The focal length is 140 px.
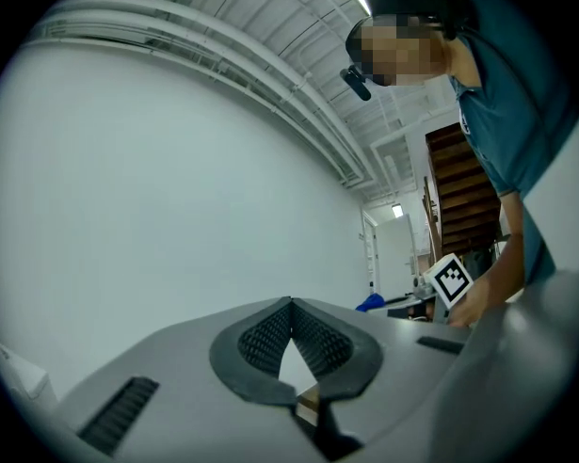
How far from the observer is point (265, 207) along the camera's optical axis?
3.229ft

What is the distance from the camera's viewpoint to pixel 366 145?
1.743 meters

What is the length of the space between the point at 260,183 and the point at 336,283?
125.0cm

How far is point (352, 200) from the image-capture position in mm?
2321

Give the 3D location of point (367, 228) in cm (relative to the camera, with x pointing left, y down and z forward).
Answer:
(-177.1, -7.0, 299.2)

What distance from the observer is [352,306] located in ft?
5.336

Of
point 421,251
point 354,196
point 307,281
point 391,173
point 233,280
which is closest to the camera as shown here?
point 233,280

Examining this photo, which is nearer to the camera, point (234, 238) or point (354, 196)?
point (234, 238)

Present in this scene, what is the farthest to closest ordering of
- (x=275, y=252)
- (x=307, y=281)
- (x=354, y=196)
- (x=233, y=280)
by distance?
(x=354, y=196) > (x=307, y=281) > (x=275, y=252) > (x=233, y=280)

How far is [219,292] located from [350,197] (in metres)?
2.326

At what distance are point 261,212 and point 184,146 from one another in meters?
0.638

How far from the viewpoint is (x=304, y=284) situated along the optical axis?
3.623 feet

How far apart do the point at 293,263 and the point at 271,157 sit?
0.906 metres

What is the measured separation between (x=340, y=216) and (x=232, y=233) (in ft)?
4.776

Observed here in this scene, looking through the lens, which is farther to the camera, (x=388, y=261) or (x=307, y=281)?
(x=388, y=261)

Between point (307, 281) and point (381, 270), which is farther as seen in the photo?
point (381, 270)

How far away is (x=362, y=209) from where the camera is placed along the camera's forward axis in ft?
8.503

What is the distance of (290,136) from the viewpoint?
1414mm

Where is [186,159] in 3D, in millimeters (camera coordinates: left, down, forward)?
(585, -409, 655)

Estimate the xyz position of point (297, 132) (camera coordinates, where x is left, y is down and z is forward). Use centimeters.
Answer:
(-9.1, -119.9, 150.4)

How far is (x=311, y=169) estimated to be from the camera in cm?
155.2

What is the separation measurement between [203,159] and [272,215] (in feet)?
1.910

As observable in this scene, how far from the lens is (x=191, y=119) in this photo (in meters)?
0.682
